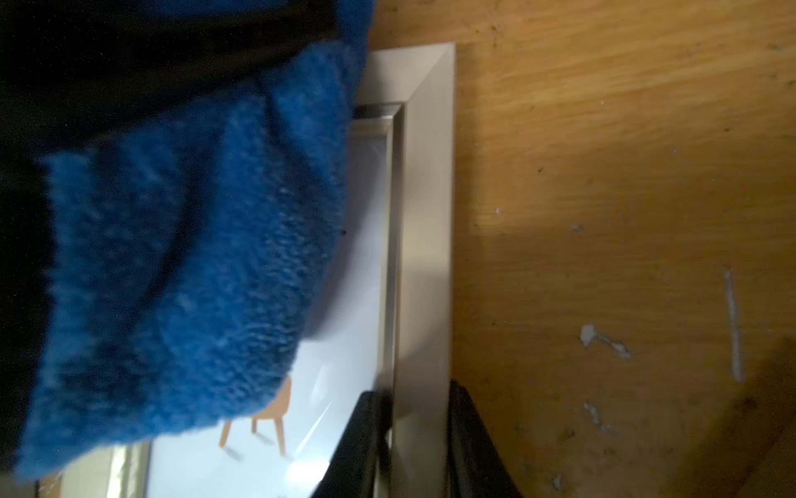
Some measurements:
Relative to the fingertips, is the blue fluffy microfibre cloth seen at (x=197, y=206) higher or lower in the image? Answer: higher
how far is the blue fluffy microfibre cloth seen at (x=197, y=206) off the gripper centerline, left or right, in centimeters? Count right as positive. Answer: -4.7
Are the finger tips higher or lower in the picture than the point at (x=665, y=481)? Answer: higher
